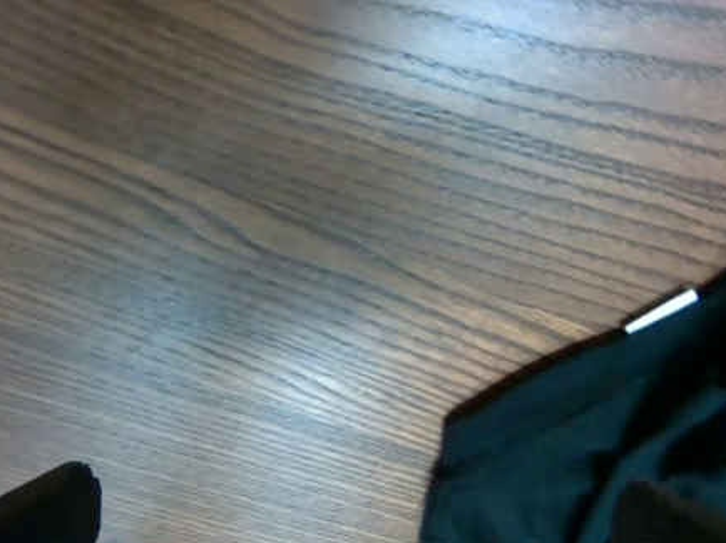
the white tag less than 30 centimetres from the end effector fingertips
yep
